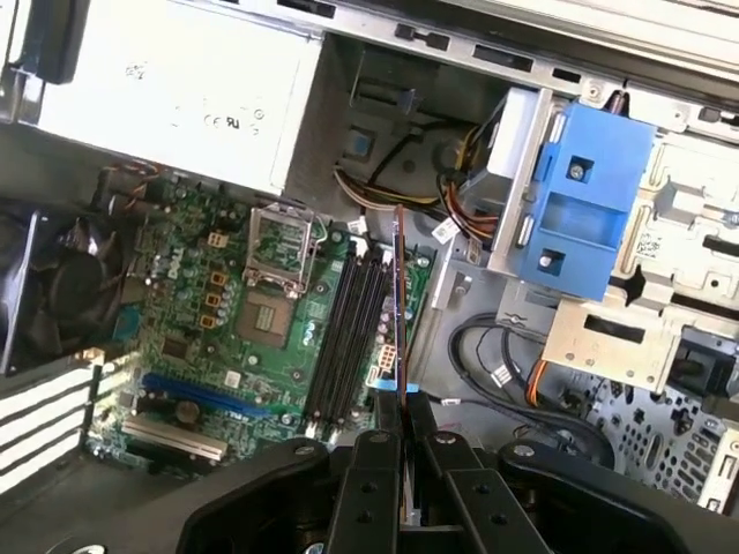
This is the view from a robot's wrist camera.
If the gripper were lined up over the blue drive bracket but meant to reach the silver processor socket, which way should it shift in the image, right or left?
Left
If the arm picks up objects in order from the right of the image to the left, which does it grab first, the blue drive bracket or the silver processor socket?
The blue drive bracket
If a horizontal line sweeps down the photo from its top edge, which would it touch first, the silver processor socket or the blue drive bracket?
The blue drive bracket
